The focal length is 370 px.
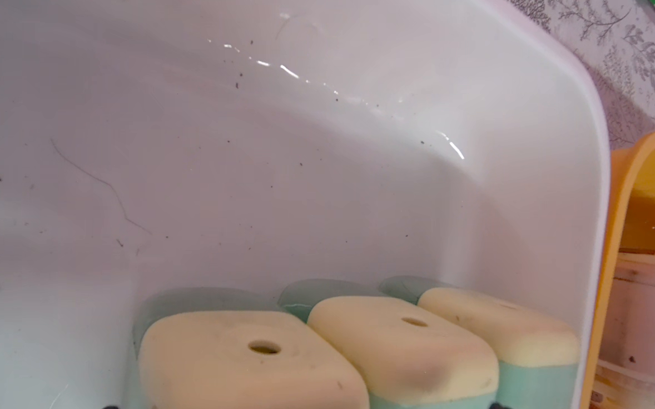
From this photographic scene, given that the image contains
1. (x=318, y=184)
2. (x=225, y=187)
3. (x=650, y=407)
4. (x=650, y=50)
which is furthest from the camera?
(x=650, y=50)

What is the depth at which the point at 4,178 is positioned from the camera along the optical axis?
0.377 feet

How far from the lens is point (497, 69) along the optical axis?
0.168 metres

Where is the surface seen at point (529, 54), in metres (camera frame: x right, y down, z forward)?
(0.083, -0.058, 0.157)

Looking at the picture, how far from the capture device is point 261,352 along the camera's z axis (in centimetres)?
10.0

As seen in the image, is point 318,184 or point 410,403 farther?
point 318,184

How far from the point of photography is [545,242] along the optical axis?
0.631 ft

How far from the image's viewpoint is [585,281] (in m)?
0.177

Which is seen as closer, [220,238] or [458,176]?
[220,238]

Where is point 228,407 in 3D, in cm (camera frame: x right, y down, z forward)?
(-2.1, 4.1, 7.8)

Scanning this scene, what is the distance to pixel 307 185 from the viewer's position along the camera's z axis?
0.567 ft

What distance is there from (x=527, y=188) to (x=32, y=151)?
0.219 metres

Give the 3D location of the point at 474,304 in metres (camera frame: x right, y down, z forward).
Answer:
(0.060, 0.039, 0.157)

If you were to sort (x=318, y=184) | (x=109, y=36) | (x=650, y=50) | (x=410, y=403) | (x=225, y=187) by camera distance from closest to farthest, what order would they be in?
(x=410, y=403) → (x=109, y=36) → (x=225, y=187) → (x=318, y=184) → (x=650, y=50)

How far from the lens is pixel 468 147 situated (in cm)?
22.5

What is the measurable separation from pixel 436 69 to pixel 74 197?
15.5cm

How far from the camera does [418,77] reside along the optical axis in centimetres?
17.8

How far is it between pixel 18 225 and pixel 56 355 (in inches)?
1.74

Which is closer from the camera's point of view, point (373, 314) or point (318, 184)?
point (373, 314)

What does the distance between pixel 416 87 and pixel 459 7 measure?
0.162ft

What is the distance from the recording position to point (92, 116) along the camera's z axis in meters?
0.127

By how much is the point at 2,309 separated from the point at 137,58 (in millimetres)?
91
